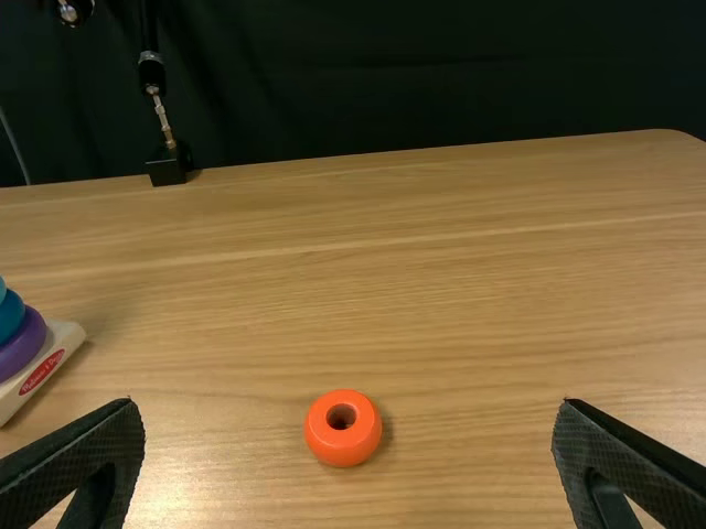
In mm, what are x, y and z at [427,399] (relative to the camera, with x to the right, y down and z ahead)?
(51, 83, 268)

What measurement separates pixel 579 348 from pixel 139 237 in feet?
1.415

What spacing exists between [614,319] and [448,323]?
12.0 centimetres

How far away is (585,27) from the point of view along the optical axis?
591 mm

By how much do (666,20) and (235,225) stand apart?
0.644 meters

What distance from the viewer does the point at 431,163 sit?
1.832 feet

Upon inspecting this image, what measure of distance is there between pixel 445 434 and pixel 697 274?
0.261 m

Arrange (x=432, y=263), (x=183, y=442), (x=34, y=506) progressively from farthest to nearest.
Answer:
1. (x=432, y=263)
2. (x=183, y=442)
3. (x=34, y=506)

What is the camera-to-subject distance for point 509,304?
331 millimetres

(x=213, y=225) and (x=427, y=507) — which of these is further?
(x=213, y=225)

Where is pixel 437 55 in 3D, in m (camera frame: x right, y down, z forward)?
(0.133, -0.309, 0.622)

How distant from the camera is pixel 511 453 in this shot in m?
0.235

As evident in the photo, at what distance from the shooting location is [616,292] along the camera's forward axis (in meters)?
0.332

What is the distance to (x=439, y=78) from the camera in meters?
0.639

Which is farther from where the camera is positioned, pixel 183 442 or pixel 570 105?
pixel 570 105

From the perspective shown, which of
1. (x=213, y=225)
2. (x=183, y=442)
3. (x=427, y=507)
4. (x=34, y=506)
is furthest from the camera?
(x=213, y=225)

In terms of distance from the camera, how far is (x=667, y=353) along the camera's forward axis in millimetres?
281

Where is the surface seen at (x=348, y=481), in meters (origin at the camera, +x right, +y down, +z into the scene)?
(0.001, 0.116, 0.230)

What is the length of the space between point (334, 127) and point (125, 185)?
32.4 cm

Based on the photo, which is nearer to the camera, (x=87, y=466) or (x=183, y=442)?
(x=87, y=466)

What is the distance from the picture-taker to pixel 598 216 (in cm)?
42.2

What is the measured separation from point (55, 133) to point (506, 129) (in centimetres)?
72.8

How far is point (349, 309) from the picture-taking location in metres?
0.343
